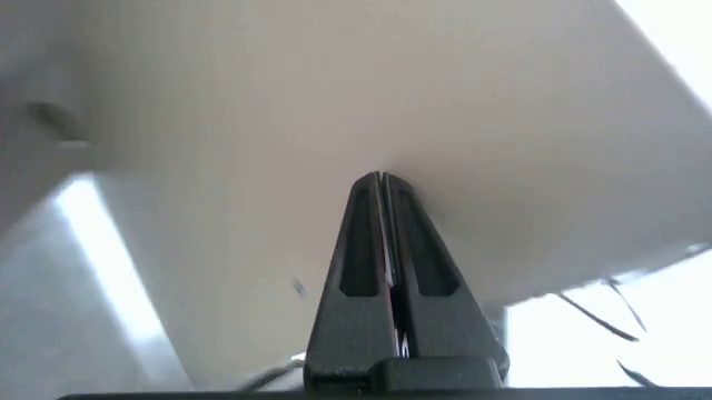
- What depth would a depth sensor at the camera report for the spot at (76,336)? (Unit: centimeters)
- 59.6 cm
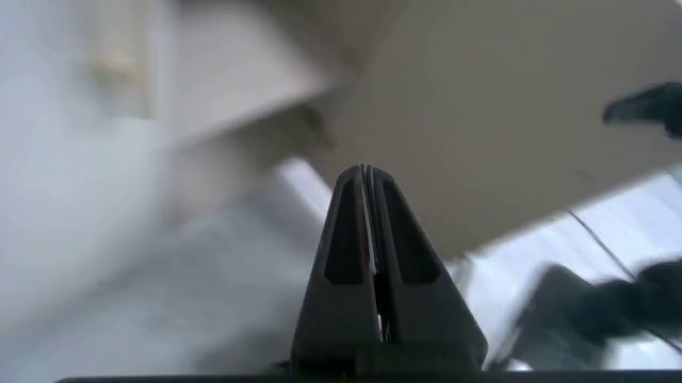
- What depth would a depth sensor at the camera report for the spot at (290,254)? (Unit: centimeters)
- 87.5 cm
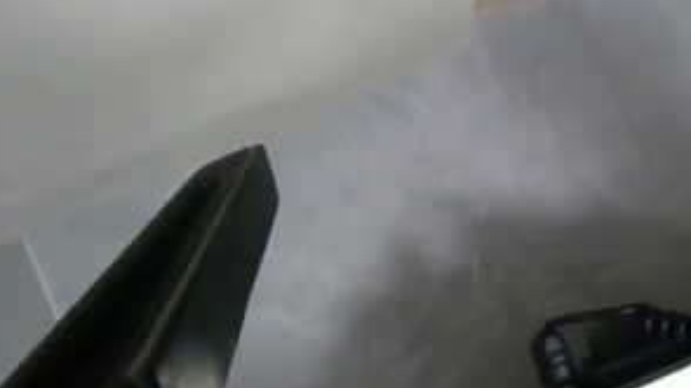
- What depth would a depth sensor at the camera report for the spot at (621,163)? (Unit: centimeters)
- 69.9 cm
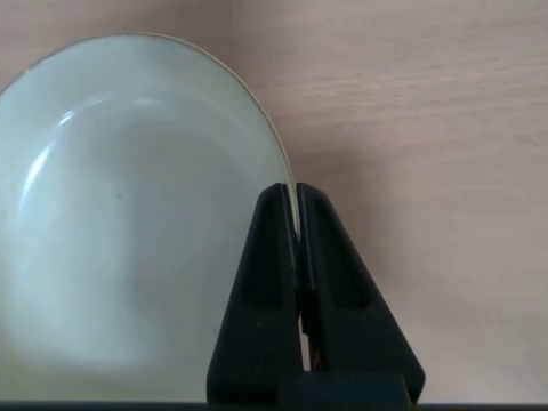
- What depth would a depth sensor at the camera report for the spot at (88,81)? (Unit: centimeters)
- 15.2 cm
